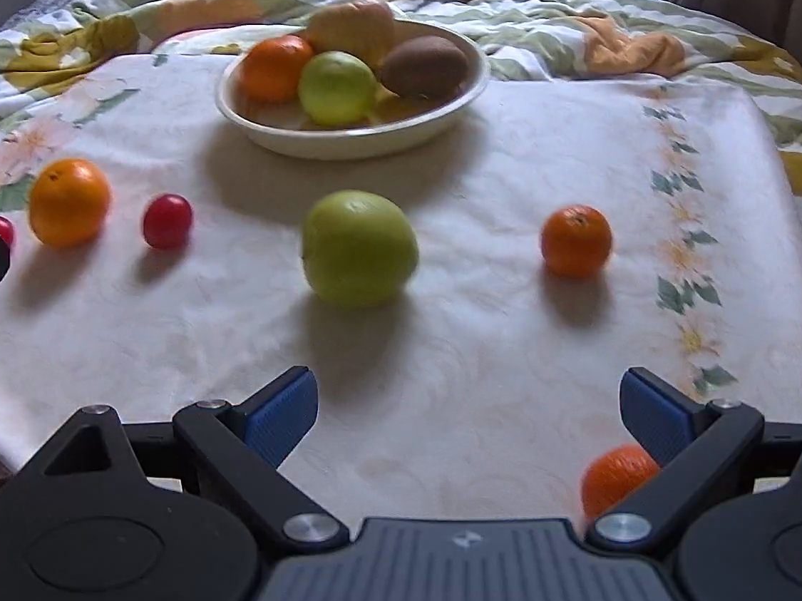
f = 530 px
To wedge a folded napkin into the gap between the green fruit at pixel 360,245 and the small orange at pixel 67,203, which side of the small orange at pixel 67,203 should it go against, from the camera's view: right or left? Right.
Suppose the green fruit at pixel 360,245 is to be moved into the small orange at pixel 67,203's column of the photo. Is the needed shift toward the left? Yes.
